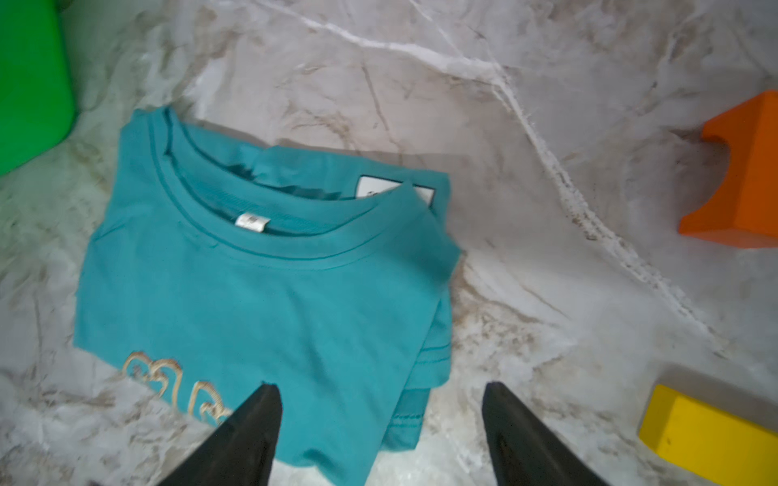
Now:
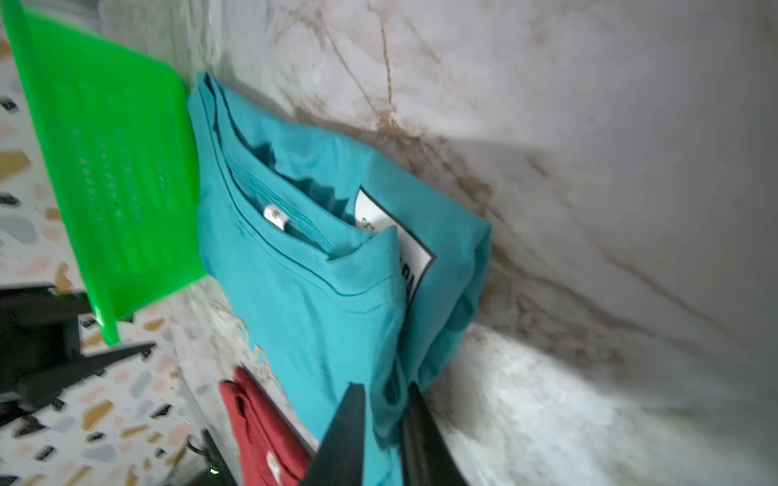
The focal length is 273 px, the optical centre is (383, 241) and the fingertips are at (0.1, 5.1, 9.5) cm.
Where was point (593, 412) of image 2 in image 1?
[523, 374]
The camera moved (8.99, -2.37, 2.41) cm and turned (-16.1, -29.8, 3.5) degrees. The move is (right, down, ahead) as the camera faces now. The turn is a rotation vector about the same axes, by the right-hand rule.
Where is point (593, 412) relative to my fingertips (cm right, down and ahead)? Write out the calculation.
In image 1: (523, 374)
Lens distortion: small
Without the rotation = (523, 374) rotated by (16.1, 29.8, -3.5) degrees = (771, 317)
Shift in x = 771 - 593 = 178 px
Pixels from centre = 771 - 383 = 388 px
Depth = (focal length × move right - pixels from centre × move ahead) / shift = (273 × 8.99 - 388 × 2.41) / 178 = (2454.27 - 935.08) / 178 = 1519.19 / 178 = 8.5 cm
Right of the camera ≈ 6.6 cm
Down from the camera ≈ 5.0 cm
Offset = (right, down, depth) - fingertips = (6.6, 5.0, 8.5) - (0.1, 5.1, 9.5) = (6.5, -0.1, -1.0) cm
Would closing now pinch that exact spot? no
